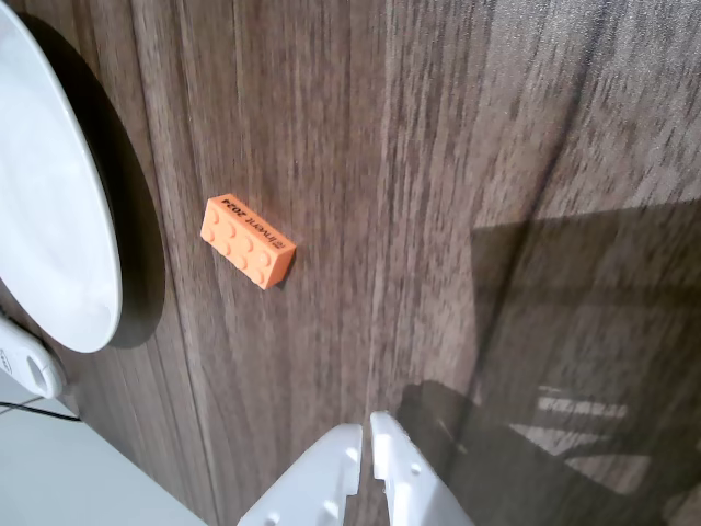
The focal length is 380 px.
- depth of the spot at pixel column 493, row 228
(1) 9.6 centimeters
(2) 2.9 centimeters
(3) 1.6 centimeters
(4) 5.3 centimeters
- (1)
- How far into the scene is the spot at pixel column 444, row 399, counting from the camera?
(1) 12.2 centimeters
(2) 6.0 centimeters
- (1)
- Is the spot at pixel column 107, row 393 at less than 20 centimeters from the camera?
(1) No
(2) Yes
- (1)
